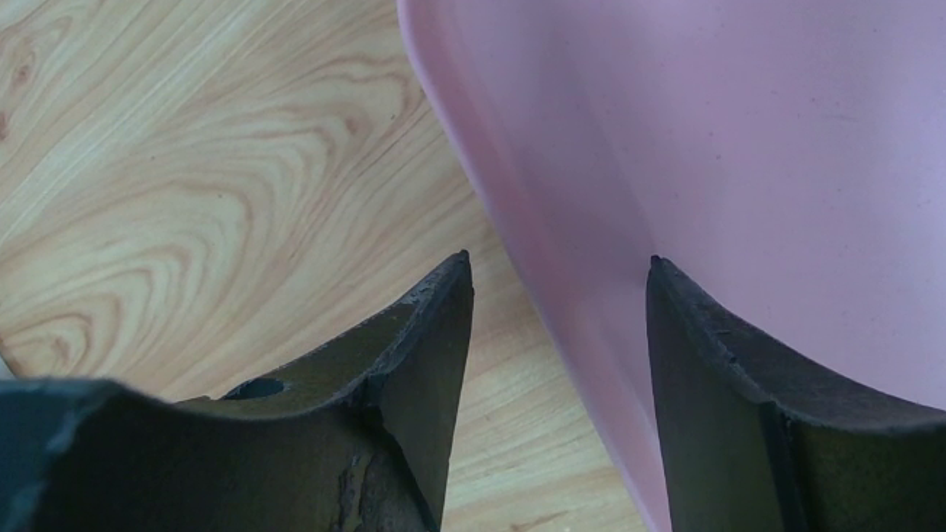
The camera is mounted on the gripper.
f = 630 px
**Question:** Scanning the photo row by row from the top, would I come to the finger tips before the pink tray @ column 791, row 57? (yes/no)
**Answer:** No

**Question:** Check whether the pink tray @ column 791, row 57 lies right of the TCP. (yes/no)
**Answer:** Yes

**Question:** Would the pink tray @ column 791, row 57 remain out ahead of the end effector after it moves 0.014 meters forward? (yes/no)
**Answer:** Yes

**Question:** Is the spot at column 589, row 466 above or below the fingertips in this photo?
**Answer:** Below

